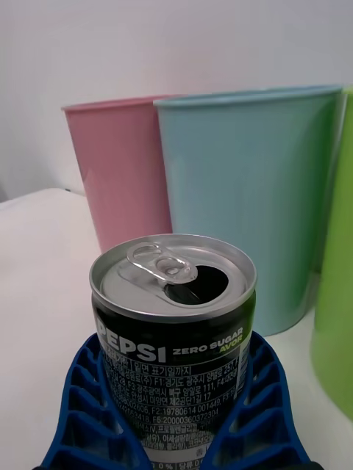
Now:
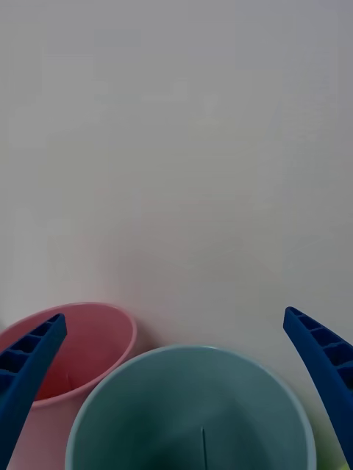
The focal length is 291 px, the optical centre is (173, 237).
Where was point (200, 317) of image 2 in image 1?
[250, 75]
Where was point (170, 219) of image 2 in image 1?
out of view
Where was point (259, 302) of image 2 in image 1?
[310, 29]
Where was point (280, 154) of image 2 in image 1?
out of view
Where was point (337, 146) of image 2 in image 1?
out of view
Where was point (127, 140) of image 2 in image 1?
out of view
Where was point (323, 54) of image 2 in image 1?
out of view
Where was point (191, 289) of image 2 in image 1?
[244, 46]
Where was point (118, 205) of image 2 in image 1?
out of view
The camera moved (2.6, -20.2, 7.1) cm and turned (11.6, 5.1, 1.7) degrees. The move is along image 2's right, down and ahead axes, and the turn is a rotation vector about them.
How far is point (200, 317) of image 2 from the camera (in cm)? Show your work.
In image 1: (250, 75)
Lens distortion: small
Without the rotation = (250, 75) rotated by (-11.6, -5.1, -1.7) degrees = (214, 146)
Disparity in y = 146 − 317 = -171 px
Pixels from centre = 146 − 237 = -91 px
Depth = (focal length × move down − pixels from centre × move ahead) / disparity = (291 × (-20.2) − (-91) × 7.1) / (-171) = (-5878.2 − (-646.1)) / (-171) = -5232.1 / (-171) = 30.6 cm
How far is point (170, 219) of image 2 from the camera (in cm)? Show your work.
In image 1: out of view, so can't triangulate
Depth by eye ≈ 28.7 cm
